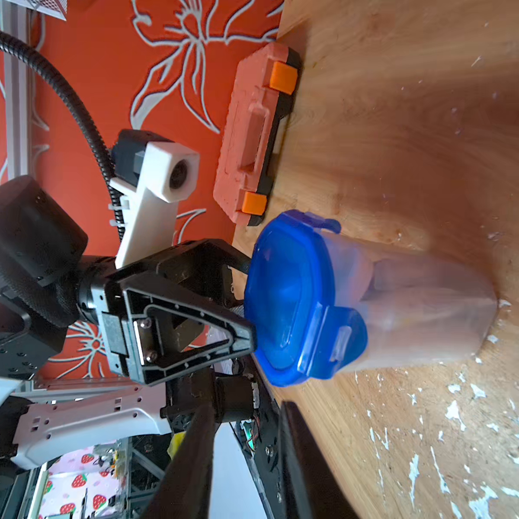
Give the sideways, vertical and forward/back distances from the fingertips to the blue lid seen at <310, 334>. I need it in centimetres. Count right and down and forward as positive.
(2.6, -0.2, 3.7)

